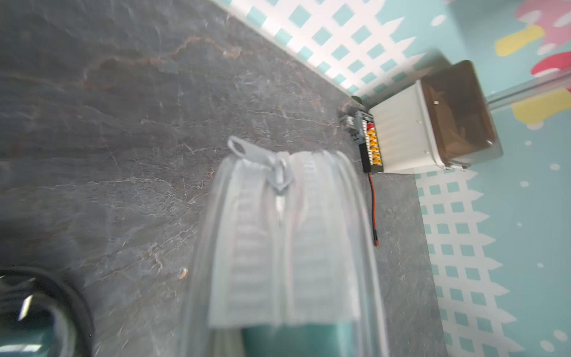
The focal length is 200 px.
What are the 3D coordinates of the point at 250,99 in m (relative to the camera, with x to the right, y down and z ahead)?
(-0.055, -0.101, 0.292)

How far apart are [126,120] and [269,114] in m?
0.180

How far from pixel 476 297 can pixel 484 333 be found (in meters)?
0.083

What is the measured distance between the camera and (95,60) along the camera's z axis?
0.605ft

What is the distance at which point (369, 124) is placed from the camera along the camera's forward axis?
0.489m

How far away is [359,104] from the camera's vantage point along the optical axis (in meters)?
0.518

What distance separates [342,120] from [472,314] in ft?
2.132

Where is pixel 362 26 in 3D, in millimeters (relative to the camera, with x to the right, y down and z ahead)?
(140, -259, 375)

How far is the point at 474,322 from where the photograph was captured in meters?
0.566

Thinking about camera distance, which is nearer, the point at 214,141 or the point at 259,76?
the point at 214,141

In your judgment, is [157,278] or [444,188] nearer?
[157,278]

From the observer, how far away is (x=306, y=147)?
0.351 metres

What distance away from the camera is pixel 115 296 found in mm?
161

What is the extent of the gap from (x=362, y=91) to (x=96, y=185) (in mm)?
571

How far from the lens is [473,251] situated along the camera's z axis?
590 mm

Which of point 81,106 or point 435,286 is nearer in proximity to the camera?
point 81,106

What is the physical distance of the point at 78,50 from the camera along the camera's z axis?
17.8cm
